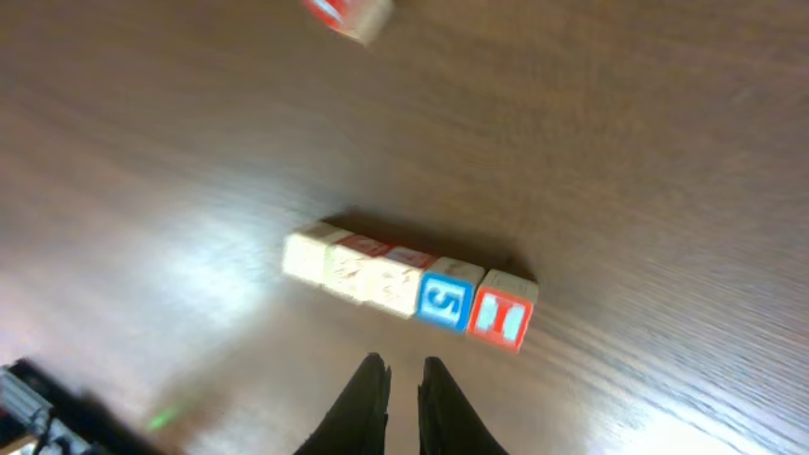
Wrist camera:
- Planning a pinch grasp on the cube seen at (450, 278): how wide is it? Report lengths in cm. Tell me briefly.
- Close to 3.0 centimeters.
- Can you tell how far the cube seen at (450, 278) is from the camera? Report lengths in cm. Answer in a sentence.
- That's 23.0 centimeters.
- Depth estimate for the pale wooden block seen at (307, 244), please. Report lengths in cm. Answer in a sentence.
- It's 26.3 centimeters away.
